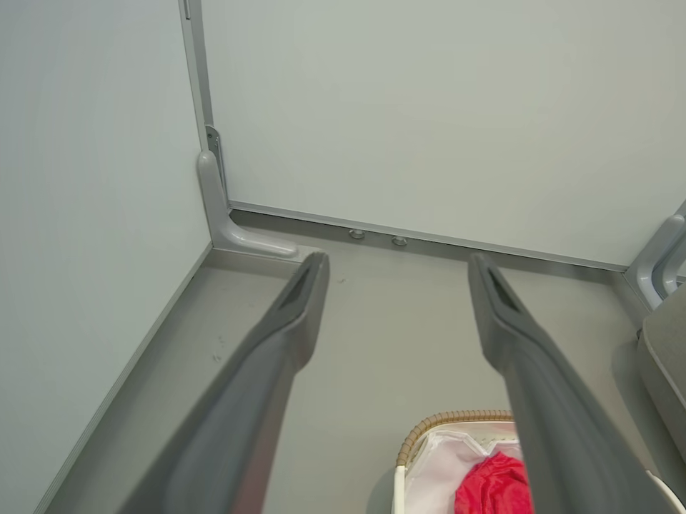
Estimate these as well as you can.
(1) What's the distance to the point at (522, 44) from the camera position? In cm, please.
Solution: ~46.4 centimetres
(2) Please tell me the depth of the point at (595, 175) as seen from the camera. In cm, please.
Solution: ~57.9 centimetres
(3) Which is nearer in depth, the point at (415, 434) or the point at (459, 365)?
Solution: the point at (415, 434)
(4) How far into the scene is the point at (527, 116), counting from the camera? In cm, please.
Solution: ~53.0 centimetres
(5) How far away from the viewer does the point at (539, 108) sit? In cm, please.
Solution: ~52.0 centimetres
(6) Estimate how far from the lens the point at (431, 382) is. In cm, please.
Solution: ~54.5 centimetres
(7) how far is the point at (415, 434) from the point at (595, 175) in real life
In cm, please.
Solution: ~55.5 centimetres
